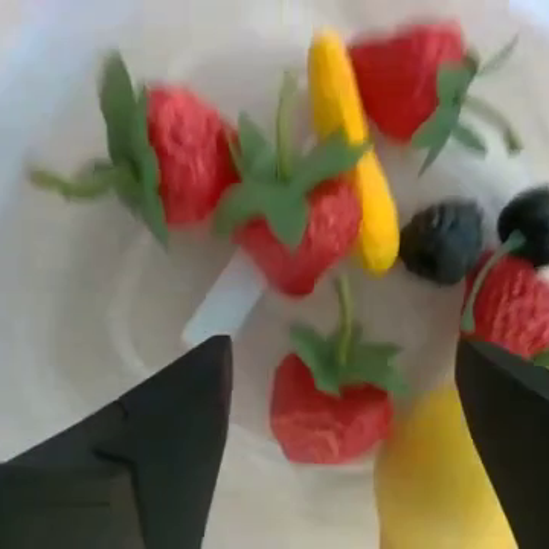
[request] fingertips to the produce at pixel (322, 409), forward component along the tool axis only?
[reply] 0.9cm
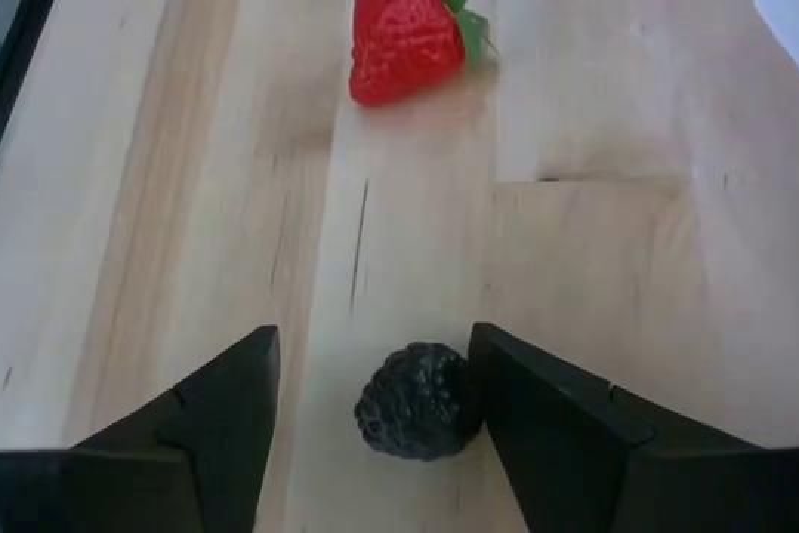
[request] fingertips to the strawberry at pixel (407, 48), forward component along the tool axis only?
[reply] 3.9cm
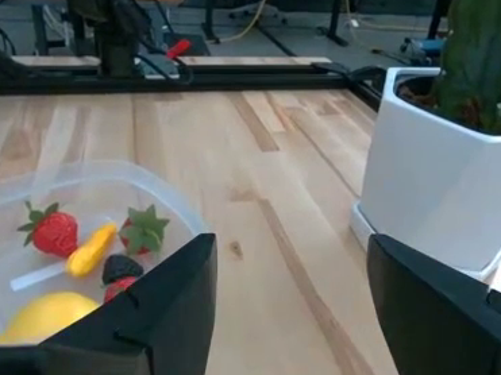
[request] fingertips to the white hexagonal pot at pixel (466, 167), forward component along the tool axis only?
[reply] 16.2cm
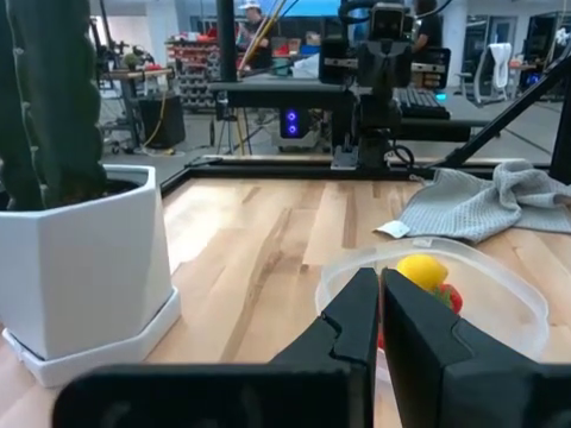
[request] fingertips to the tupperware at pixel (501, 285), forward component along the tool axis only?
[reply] 25.6cm
